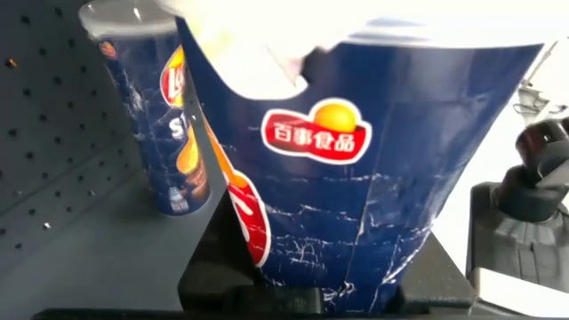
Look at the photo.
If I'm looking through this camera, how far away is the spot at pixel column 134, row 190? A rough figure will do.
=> 34 cm.
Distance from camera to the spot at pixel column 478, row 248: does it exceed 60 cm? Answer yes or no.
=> No.
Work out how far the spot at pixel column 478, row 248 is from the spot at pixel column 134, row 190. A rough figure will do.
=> 50 cm.
